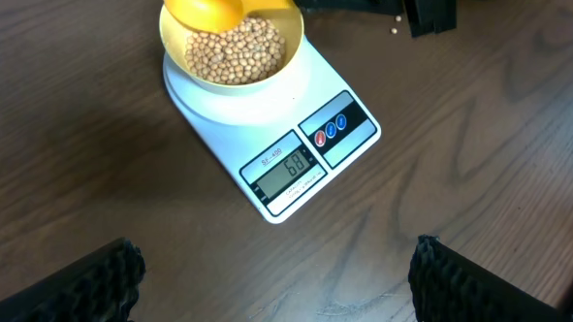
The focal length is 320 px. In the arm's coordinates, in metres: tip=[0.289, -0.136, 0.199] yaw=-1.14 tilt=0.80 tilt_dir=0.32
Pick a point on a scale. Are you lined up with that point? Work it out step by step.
Scale: pixel (229, 127)
Going straight down, the gripper lands at: (252, 258)
Gap right in the image ≈ -0.027 m
Gap up in the image ≈ 0.115 m
Image right, in the arm's axes = (cos(yaw), sin(yaw)) = (cos(-1.14), sin(-1.14)) = (0.418, -0.909)
Image up, in the arm's axes = (-sin(yaw), cos(yaw)) = (0.909, 0.418)
Move = gap right * image right + gap up * image up = -0.027 * (0.418, -0.909) + 0.115 * (0.909, 0.418) = (0.093, 0.073) m
Goal = tip + move = (0.289, -0.136) + (0.093, 0.073) = (0.382, -0.063) m
Length of the move = sqrt(0.093^2 + 0.073^2) = 0.118 m
Lined up (within 0.02 m)? 0.118 >= 0.02, so no
